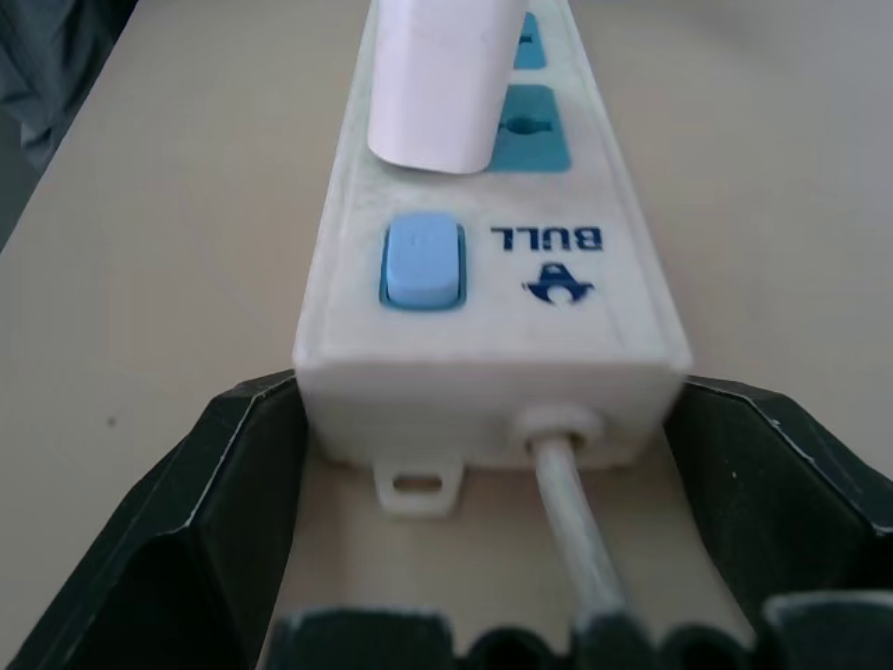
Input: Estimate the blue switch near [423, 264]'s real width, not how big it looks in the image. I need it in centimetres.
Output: 1.2 cm
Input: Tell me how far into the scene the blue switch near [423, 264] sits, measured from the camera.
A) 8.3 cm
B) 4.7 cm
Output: A
